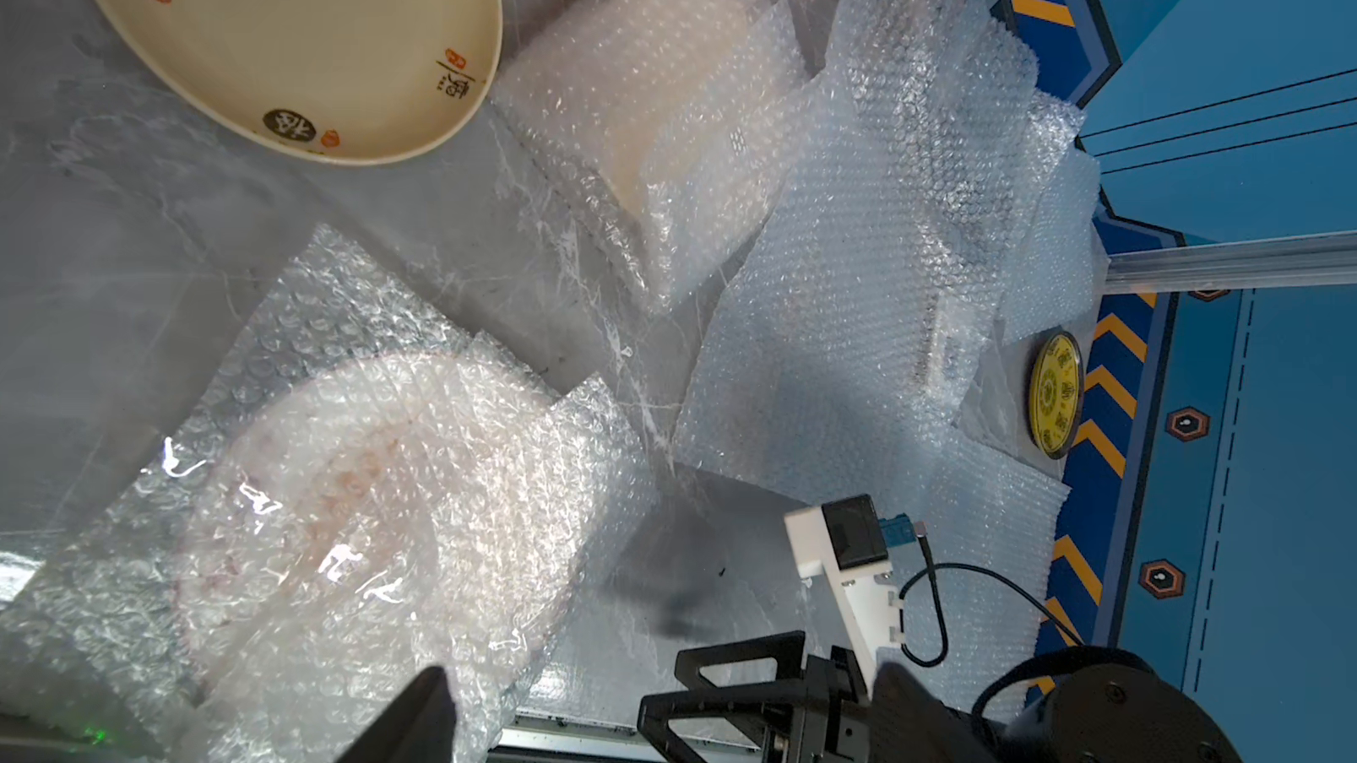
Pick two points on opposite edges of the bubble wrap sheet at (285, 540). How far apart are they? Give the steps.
Physical size ≈ 18.0 cm
Edges: (160, 456), (518, 696)
Apparent size = √((518 - 160)² + (696 - 456)²) = 431 px
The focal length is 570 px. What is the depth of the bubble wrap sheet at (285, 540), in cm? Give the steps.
Distance from the camera = focal length × physical size / apparent size = 570 × 18.0 / 431 = 23.8 cm
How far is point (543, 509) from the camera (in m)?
0.281
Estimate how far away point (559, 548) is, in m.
0.286
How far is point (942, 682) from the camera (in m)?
0.581
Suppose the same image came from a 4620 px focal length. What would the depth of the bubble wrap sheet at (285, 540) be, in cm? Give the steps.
Distance from the camera = focal length × physical size / apparent size = 4620 × 18.0 / 431 = 192.9 cm
